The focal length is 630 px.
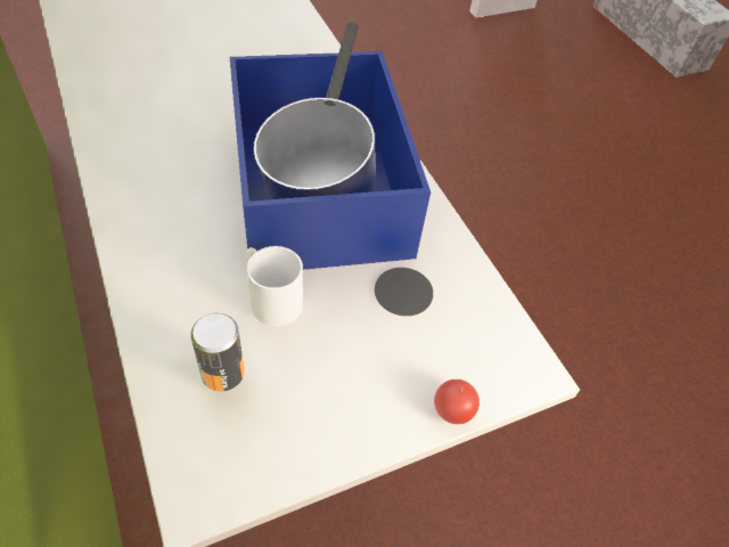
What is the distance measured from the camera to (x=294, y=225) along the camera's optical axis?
101.5cm

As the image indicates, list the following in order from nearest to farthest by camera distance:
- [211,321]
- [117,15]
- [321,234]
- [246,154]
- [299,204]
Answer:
[211,321]
[299,204]
[321,234]
[246,154]
[117,15]

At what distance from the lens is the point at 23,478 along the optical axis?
93.4 centimetres

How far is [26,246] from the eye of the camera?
4.842 feet

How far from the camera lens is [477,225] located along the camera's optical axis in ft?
7.722

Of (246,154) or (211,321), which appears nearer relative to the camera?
(211,321)

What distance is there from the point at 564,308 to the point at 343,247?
4.233 ft

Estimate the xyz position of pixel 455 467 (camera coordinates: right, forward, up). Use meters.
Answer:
(0.255, 1.764, -0.546)

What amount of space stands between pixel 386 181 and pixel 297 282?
1.246ft

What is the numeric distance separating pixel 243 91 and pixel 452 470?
3.786ft

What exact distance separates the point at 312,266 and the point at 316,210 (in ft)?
0.463

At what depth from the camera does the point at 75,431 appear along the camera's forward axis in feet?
4.636

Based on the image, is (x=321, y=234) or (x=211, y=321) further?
(x=321, y=234)

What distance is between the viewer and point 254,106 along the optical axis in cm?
128.8

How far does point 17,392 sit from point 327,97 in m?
0.717

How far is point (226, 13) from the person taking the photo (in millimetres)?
1607

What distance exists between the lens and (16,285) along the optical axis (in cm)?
125.5

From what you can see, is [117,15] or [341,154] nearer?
[341,154]

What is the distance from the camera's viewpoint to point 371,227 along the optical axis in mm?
1054

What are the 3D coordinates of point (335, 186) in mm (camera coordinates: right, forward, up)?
(-46, 991, 138)

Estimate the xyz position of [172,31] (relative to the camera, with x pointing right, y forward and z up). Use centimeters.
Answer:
(-47.1, 153.8, 59.4)

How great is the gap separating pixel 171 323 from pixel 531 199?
1.772m

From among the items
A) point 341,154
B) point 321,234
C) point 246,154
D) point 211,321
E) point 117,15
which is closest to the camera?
point 211,321
